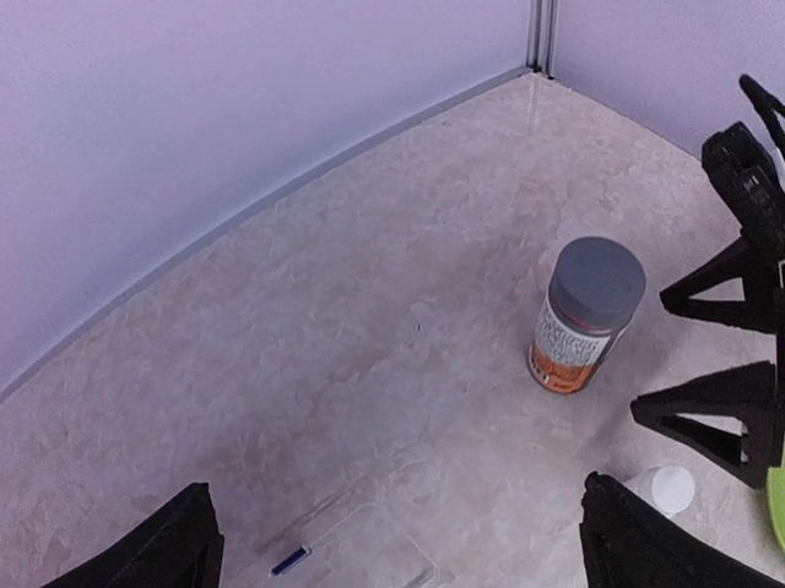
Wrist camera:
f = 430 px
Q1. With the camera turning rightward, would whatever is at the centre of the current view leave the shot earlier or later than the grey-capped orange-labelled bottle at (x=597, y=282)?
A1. earlier

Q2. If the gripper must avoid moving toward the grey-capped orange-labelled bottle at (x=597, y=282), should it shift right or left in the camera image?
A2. left

